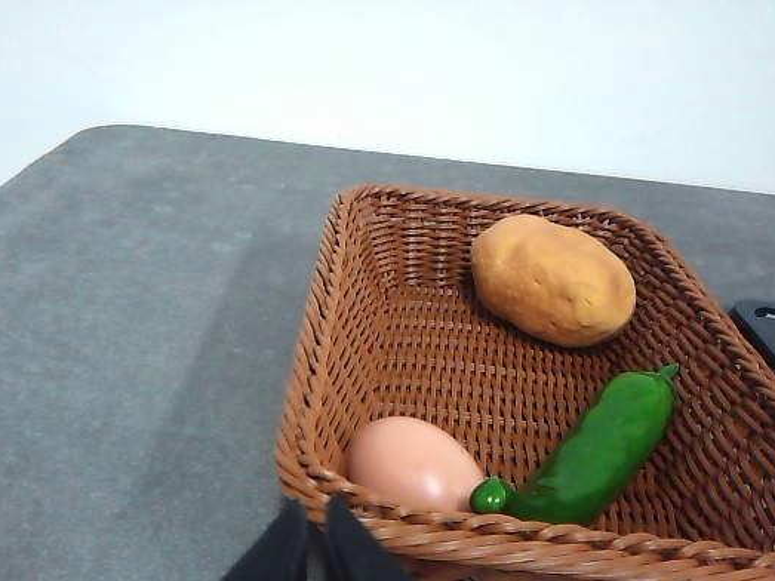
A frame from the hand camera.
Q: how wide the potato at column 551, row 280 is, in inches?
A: 2.5 in
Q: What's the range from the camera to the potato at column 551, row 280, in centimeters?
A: 35.1 cm
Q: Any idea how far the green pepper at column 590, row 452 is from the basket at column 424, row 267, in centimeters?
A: 19.6 cm
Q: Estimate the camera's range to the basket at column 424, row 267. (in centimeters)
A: 43.4 cm
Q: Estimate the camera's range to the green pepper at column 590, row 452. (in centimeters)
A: 26.7 cm
